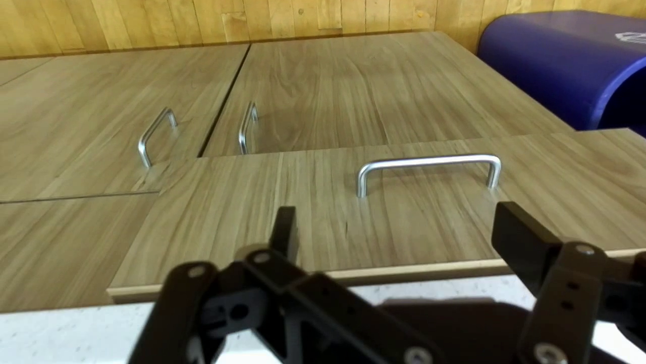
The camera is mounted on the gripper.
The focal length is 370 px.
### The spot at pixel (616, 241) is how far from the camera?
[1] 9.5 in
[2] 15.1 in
[1] 9.5 in

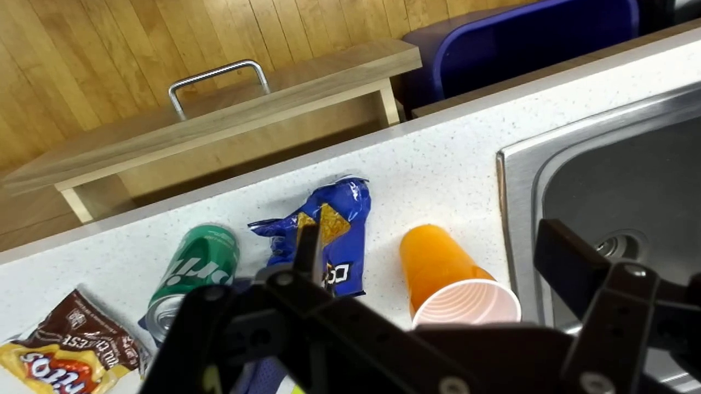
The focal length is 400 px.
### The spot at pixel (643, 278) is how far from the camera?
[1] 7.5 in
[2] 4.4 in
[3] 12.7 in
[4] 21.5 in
[2] 4.4 in

